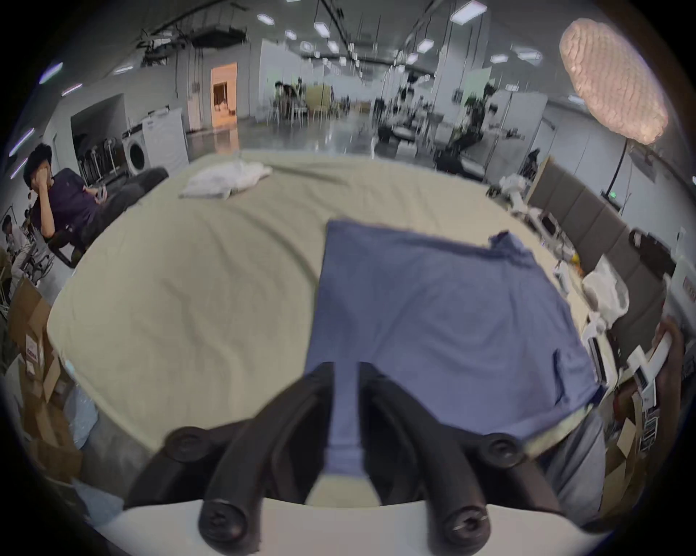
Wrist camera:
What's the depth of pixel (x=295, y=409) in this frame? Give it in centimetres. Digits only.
6.6

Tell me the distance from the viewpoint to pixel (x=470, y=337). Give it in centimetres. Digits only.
28.2

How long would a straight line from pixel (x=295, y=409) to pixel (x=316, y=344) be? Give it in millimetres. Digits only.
190

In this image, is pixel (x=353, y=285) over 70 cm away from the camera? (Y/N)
N

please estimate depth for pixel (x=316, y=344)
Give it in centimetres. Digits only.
25.1

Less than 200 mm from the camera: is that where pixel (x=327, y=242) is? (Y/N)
N

